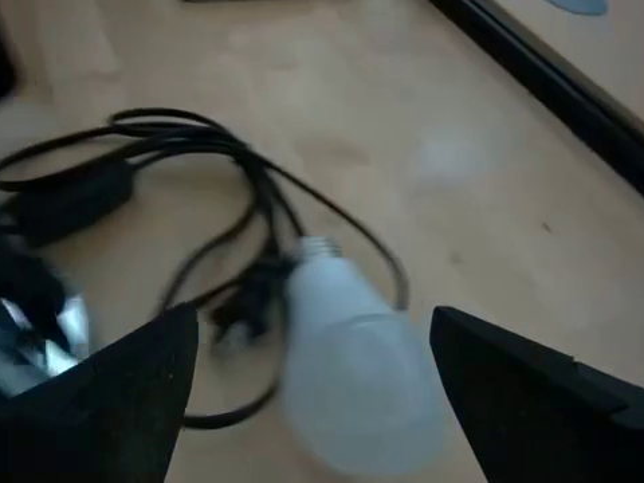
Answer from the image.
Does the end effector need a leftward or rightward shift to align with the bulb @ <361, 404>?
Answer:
Right, no doubt.
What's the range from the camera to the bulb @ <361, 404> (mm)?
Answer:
147 millimetres from the camera.
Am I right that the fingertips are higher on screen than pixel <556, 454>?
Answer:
Yes.
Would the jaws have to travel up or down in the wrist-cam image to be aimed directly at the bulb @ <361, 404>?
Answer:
The answer is down.
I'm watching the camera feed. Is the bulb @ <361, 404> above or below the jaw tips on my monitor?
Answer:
The bulb @ <361, 404> appears below the jaw tips in the camera image.
